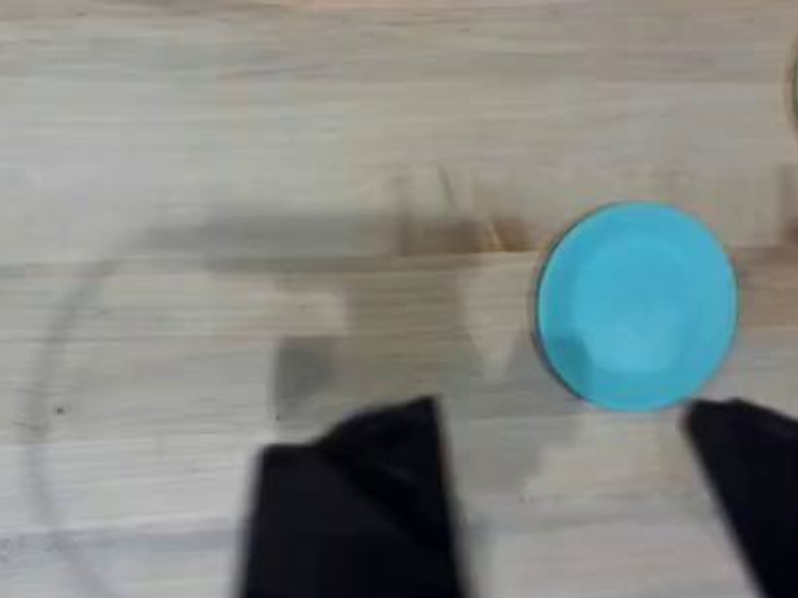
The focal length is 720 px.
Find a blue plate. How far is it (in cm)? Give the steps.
Location: (636, 288)
Edge pixels: (636, 204), (636, 408)
Size in pixels = 408 - 204 = 204 px
True size ≈ 11.3 cm
Distance from the camera = focal length · true size / size in pixels = 720 · 11.3 / 204 = 39.9 cm
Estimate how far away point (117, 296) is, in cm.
37.0
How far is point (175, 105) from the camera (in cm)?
36.6
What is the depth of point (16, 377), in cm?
36.6
